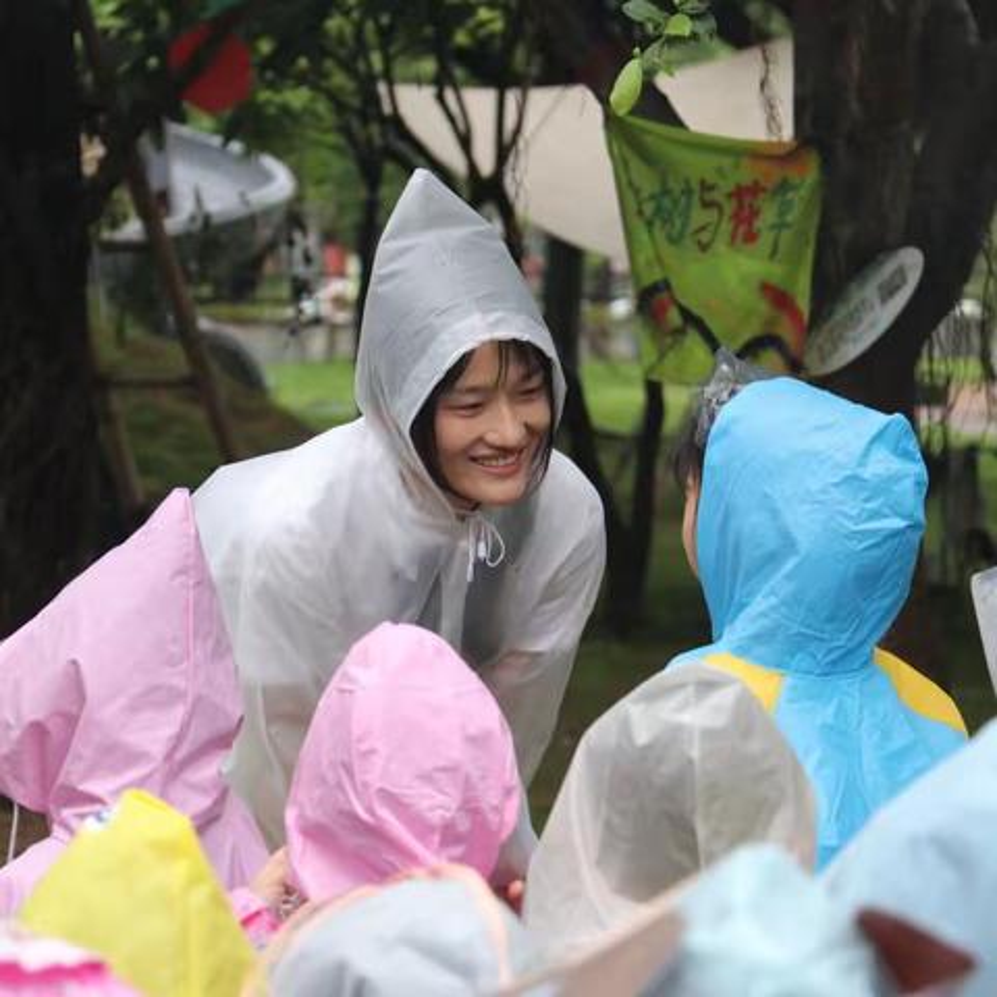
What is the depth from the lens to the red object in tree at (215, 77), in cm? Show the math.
Edge pixels: (208, 24), (208, 114)
Real size parallel to the image plane ≈ 31.0 cm
Apparent size = 114 - 24 = 90 px
Focal length ≈ 2230 px
Distance = focal length * real size / apparent size = 2230 * 31.0 / 90 = 768.1 cm
